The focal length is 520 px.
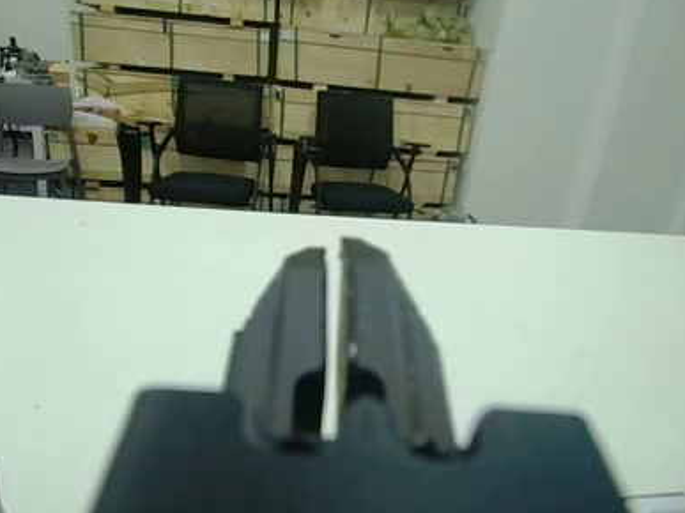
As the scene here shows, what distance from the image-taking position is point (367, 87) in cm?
235.4

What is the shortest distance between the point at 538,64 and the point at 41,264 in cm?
229.6

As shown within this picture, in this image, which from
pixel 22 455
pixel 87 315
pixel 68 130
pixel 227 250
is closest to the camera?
pixel 22 455

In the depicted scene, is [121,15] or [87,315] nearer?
[87,315]

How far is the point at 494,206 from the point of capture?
2.475m

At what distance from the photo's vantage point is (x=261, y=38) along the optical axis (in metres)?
2.238

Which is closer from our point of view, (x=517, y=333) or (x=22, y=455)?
(x=22, y=455)

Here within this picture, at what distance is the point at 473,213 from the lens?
248.1 centimetres

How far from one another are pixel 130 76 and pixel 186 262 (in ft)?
6.581

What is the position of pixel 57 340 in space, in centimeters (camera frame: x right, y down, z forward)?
(-19.0, 5.6, 34.0)

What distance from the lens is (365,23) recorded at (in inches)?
91.89

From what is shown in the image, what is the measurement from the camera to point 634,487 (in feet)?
0.857

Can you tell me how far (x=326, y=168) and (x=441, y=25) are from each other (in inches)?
32.45

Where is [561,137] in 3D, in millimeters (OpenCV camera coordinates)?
(971, -525, 2391)

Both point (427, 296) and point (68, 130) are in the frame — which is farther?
point (68, 130)

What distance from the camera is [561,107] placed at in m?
2.352

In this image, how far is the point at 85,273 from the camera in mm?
444

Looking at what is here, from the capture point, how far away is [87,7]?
2.123 metres

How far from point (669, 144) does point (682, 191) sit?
23.3 cm

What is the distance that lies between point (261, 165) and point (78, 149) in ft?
2.367

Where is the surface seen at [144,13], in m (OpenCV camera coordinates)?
(-0.791, -0.967, 2.159)

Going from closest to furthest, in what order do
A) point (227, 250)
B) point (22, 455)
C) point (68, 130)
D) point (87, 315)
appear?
point (22, 455) → point (87, 315) → point (227, 250) → point (68, 130)

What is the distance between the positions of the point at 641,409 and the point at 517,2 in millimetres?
2267
